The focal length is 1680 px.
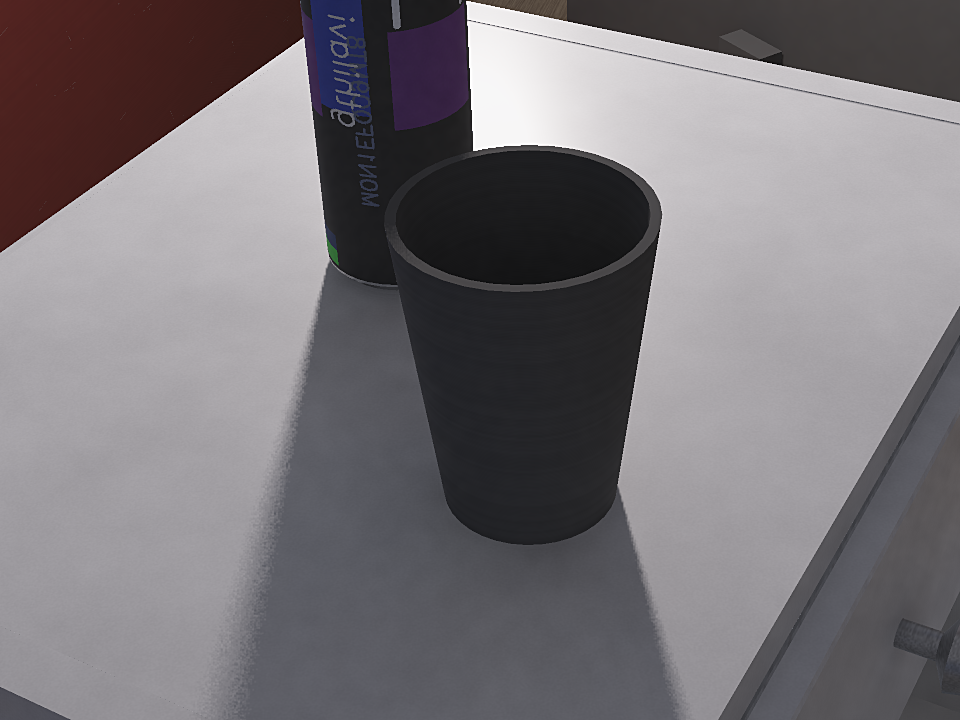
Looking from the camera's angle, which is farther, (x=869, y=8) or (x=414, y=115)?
(x=869, y=8)

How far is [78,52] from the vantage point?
5.408ft

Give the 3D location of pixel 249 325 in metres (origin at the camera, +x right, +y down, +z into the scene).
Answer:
(-0.078, -0.012, 0.565)

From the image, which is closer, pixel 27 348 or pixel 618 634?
pixel 618 634

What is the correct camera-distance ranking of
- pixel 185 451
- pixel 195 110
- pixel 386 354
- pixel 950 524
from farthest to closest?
1. pixel 195 110
2. pixel 950 524
3. pixel 386 354
4. pixel 185 451

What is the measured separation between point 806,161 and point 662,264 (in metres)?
0.09

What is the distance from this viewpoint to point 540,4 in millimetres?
4326

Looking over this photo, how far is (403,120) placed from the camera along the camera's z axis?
53.6 cm

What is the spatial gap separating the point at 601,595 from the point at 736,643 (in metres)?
0.04

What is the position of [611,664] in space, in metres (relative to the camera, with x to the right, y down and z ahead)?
(0.034, 0.079, 0.436)

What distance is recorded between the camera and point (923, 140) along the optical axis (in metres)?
0.65

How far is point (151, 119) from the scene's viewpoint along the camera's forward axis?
1825 millimetres

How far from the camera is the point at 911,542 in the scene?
52.9 centimetres

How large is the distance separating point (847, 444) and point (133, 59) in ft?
4.56

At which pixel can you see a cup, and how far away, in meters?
(530, 348), 0.422 meters

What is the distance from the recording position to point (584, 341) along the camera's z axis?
0.42m

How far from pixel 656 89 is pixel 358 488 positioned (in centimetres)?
26.7

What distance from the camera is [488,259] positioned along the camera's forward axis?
47.9 centimetres
